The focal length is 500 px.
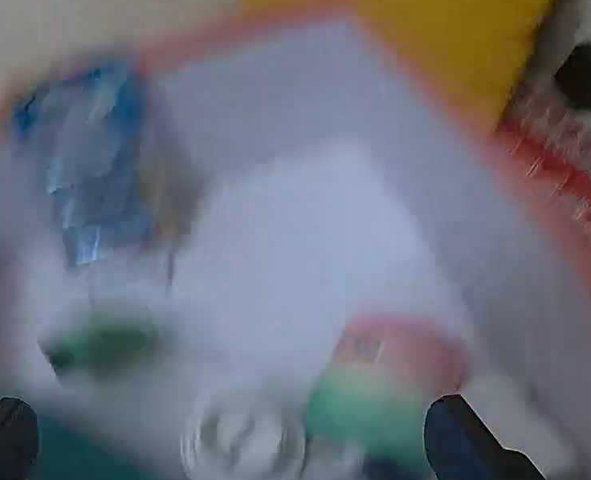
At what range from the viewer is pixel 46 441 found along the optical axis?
240 millimetres

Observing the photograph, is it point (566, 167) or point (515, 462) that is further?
point (566, 167)

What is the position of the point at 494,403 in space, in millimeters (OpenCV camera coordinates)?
(96, 75, 212)

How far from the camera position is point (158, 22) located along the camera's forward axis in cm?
52.6

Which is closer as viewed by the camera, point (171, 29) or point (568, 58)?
point (568, 58)

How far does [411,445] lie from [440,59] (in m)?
0.312

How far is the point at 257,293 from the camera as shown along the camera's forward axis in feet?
0.991

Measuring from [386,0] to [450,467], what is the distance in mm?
420

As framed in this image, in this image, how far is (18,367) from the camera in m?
0.286

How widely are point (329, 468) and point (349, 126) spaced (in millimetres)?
237

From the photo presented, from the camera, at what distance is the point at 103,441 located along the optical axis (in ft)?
0.801

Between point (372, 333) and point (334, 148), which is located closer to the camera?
point (372, 333)

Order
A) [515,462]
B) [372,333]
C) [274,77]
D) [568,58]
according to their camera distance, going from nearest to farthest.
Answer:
1. [515,462]
2. [372,333]
3. [274,77]
4. [568,58]

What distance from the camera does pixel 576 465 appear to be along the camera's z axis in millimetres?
181

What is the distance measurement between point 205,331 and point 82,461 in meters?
0.107

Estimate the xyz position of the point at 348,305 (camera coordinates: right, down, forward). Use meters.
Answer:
(0.031, 0.038, 0.285)

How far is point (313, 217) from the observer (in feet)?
1.101

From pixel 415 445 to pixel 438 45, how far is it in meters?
0.321

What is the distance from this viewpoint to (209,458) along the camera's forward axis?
0.753 ft

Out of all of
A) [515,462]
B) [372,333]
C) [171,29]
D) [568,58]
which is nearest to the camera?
[515,462]

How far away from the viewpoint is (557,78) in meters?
0.415

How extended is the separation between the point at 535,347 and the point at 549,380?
16 millimetres

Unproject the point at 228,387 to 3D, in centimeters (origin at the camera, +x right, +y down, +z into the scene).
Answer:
(-3.6, 8.1, 26.1)
